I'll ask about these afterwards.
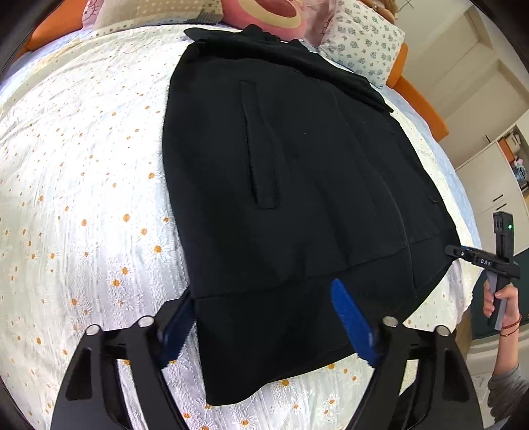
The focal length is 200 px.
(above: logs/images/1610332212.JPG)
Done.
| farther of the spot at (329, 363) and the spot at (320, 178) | the spot at (320, 178) |
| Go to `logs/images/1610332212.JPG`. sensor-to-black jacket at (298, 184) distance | 15.5 cm |
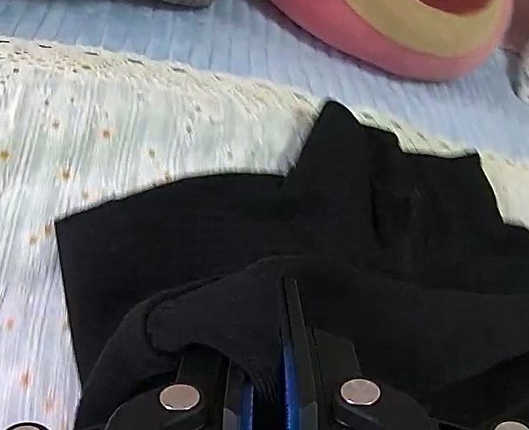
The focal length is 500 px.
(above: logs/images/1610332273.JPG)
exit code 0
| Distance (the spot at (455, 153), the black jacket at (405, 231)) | 11.3 cm |
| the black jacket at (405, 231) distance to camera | 34.2 cm |
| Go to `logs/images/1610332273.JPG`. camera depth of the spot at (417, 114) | 45.4 cm |
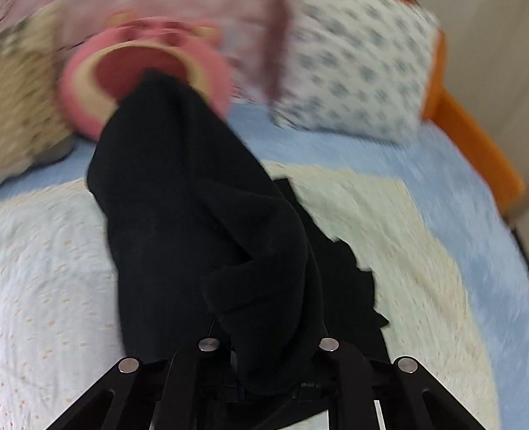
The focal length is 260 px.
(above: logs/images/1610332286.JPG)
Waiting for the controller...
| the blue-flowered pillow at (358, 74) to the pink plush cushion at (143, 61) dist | 39.7 cm |
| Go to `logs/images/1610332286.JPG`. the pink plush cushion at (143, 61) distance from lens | 32.9 cm |
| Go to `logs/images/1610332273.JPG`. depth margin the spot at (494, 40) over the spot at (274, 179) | 12.8 cm |
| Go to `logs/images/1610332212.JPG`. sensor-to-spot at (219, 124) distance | 15.4 cm |
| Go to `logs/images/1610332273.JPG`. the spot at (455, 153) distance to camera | 40.7 cm |
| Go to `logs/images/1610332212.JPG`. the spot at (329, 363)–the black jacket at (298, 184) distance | 14.0 cm |
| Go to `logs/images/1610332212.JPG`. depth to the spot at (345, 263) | 15.0 cm |
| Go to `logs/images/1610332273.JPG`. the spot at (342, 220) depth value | 32.5 cm |
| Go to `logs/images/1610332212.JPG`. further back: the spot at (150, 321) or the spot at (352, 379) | the spot at (352, 379) |
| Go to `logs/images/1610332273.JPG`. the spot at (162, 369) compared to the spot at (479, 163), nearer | the spot at (162, 369) |
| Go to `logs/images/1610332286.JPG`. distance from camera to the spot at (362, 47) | 40.8 cm |
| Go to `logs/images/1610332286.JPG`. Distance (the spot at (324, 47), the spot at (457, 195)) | 48.4 cm |
